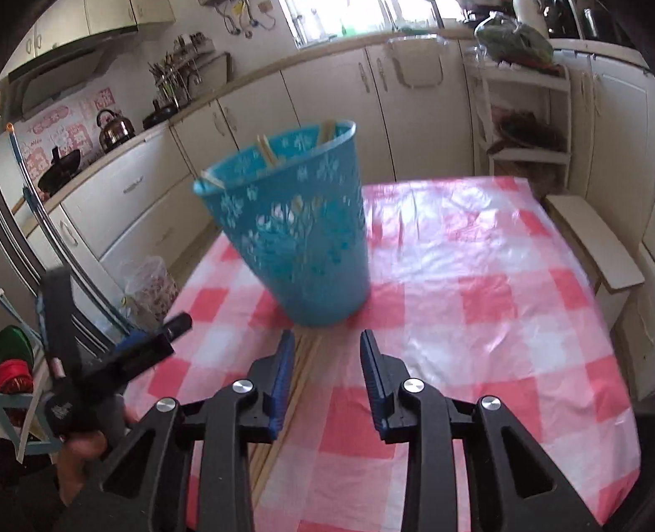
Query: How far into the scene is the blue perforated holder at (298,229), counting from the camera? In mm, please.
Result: 171 millimeters
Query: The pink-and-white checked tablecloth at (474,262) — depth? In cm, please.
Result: 25 centimeters
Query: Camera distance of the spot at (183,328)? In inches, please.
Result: 8 inches
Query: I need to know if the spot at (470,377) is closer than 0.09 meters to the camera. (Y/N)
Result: N
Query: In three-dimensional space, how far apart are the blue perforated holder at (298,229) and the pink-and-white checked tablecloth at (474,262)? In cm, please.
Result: 20 centimeters
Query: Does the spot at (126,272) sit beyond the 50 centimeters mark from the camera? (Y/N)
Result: Y
